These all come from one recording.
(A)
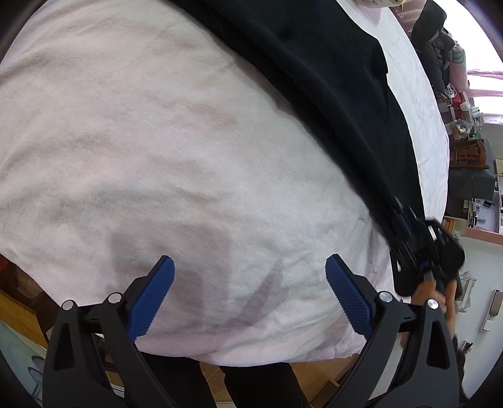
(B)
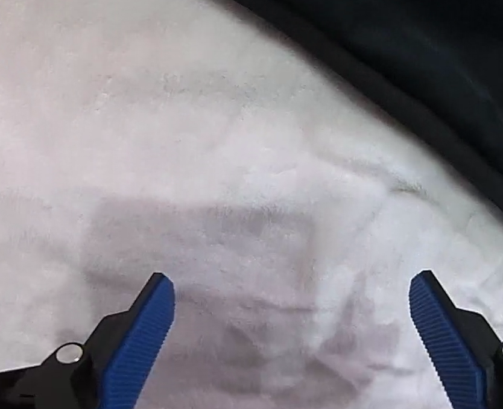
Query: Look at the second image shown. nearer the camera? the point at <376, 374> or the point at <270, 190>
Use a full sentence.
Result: Of the point at <376, 374> and the point at <270, 190>, the one in front from the camera's view is the point at <270, 190>.
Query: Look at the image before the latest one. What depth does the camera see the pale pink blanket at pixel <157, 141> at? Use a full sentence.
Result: The camera sees the pale pink blanket at pixel <157, 141> at a depth of 130 mm.
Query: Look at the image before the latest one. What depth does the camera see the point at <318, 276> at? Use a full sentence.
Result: The z-distance from the camera to the point at <318, 276> is 215 mm.
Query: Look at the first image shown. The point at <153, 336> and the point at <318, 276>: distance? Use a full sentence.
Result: A string stretched from the point at <153, 336> to the point at <318, 276> would measure 197 mm.
